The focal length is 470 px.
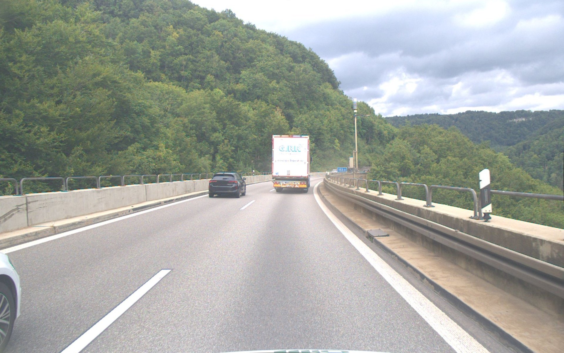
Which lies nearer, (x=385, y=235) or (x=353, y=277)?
(x=353, y=277)

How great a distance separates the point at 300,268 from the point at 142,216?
30.6 feet

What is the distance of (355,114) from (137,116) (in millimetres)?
18863

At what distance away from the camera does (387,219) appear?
12487mm

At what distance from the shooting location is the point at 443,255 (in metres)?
7.91

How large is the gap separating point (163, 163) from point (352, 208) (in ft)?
62.4

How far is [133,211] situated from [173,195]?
8.07 m

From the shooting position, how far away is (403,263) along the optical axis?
8.07 meters

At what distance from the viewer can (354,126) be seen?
20416 mm

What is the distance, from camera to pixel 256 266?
773cm

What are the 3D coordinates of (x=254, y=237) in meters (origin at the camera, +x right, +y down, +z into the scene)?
(-0.75, 1.42, 11.10)

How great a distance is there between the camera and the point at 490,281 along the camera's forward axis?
6.03m

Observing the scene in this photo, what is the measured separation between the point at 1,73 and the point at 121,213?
8433mm

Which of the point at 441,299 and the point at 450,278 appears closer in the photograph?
the point at 441,299

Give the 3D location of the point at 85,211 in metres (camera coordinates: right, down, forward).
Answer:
(-6.19, 1.13, 14.63)

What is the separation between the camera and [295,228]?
43.0 feet

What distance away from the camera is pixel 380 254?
898 cm

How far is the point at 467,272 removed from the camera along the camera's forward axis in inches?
260

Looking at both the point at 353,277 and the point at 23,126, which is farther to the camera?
the point at 23,126

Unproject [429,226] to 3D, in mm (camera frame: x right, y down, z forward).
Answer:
(2526, 899, 8416)

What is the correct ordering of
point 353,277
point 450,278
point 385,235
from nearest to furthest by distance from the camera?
point 450,278
point 353,277
point 385,235

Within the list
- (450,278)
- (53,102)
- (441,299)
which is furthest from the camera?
(53,102)

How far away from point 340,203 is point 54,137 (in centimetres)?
1187
